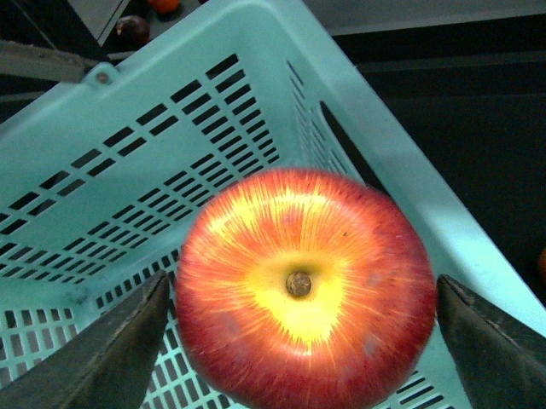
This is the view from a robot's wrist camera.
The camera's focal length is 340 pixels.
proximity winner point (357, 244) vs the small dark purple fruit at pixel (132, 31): point (357, 244)
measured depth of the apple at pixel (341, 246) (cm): 8
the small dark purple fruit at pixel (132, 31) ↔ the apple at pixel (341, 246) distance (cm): 100
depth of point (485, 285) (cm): 13
